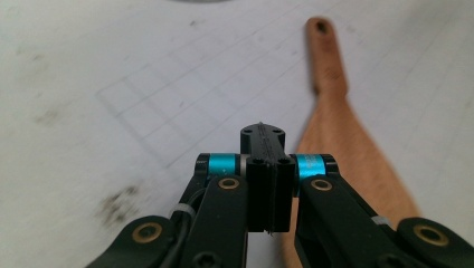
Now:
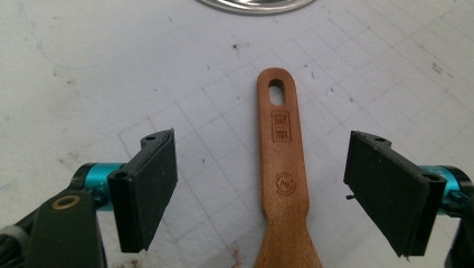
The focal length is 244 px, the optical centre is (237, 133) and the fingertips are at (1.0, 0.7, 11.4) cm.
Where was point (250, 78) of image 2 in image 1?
[211, 44]
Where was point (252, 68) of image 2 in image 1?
[210, 37]
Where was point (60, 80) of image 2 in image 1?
[26, 57]
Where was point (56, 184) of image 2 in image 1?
[37, 138]
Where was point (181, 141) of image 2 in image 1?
[159, 91]
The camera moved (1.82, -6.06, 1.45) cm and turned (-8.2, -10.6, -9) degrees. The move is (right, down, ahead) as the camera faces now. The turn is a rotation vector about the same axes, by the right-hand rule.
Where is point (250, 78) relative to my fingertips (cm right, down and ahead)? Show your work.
Match in image 1: (211, 44)
Lens distortion: small
Without the rotation = (211, 44) rotated by (8.2, 10.6, 9) degrees = (274, 2)
Shift in y = 2 - 78 = -76 px
Pixels from centre = 2 - 133 = -131 px
Depth = (focal length * move down - pixels from centre * move ahead) / shift = (244 * (-6.06) - (-131) * 1.45) / (-76) = (-1478.64 - (-189.95)) / (-76) = -1288.69 / (-76) = 17.0 cm
Right of the camera = (x - centre x) * depth / focal length = (250 - 237) * 17.0 / 244 = 0.9 cm
Down from the camera = (y - centre y) * depth / focal length = (78 - 133) * 17.0 / 244 = -3.8 cm
From the fingertips = (right, down, depth) - fingertips = (0.9, -3.8, 17.0) - (1.0, 0.7, 11.4) = (-0.1, -4.5, 5.6) cm
Between the fingers? no
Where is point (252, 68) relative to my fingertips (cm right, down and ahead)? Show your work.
Match in image 1: (210, 37)
Lens distortion: small
Without the rotation = (210, 37) rotated by (8.2, 10.6, 9) degrees = (274, -6)
Shift in y = -6 - 68 = -74 px
Pixels from centre = -6 - 133 = -139 px
Depth = (focal length * move down - pixels from centre * move ahead) / shift = (244 * (-6.06) - (-139) * 1.45) / (-74) = (-1478.64 - (-201.55)) / (-74) = -1277.09 / (-74) = 17.3 cm
Right of the camera = (x - centre x) * depth / focal length = (252 - 237) * 17.3 / 244 = 1.1 cm
Down from the camera = (y - centre y) * depth / focal length = (68 - 133) * 17.3 / 244 = -4.6 cm
From the fingertips = (right, down, depth) - fingertips = (1.1, -4.6, 17.3) - (1.0, 0.7, 11.4) = (0.1, -5.3, 5.9) cm
Between the fingers? no
